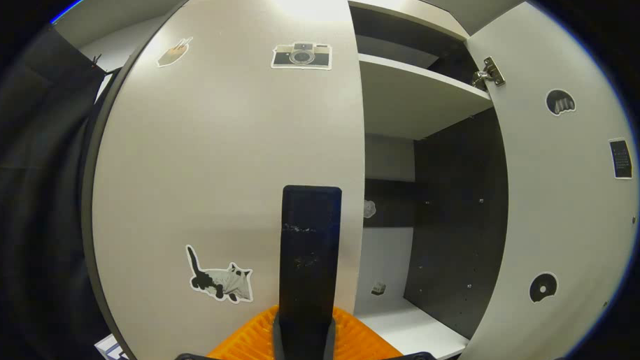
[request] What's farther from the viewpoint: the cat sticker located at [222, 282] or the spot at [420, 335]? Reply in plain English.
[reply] The spot at [420, 335] is deeper.
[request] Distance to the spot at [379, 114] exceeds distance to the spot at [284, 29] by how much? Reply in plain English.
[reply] Around 18.8 centimeters deeper.
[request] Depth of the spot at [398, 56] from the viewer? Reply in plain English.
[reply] That's 39.7 centimeters.
